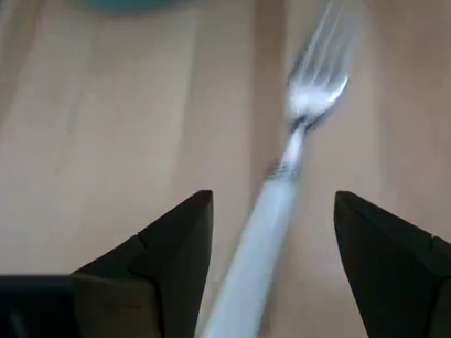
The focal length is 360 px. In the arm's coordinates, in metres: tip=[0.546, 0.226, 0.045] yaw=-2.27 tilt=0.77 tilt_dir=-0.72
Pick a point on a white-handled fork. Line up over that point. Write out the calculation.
White-handled fork: pixel (283, 183)
Spot straight below the gripper: (266, 223)
Offset right in the image ≈ 0.007 m
Offset up in the image ≈ 0.015 m
Image right, in the arm's axes = (cos(yaw), sin(yaw)) = (cos(-2.27), sin(-2.27)) = (-0.644, -0.765)
Image up, in the arm's axes = (-sin(yaw), cos(yaw)) = (0.765, -0.644)
Move = offset right × image right + offset up × image up = 0.007 × (-0.644, -0.765) + 0.015 × (0.765, -0.644) = (0.007, -0.015) m
Goal = tip + move = (0.546, 0.226) + (0.007, -0.015) = (0.553, 0.211) m
Length of the move = √(0.007² + (-0.015)²) = 0.017 m
Lined up to begin with (within 0.02 m)? 0.017 < 0.02, so yes
